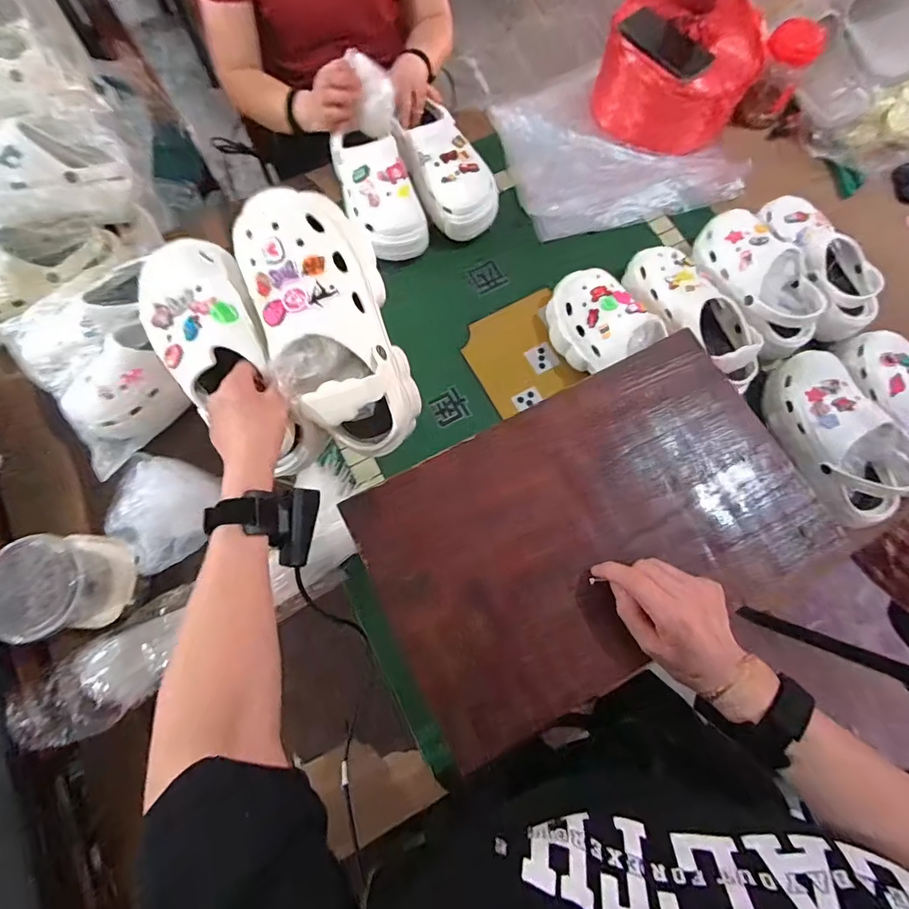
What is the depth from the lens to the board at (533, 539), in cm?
44.6
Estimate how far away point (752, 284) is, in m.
0.711
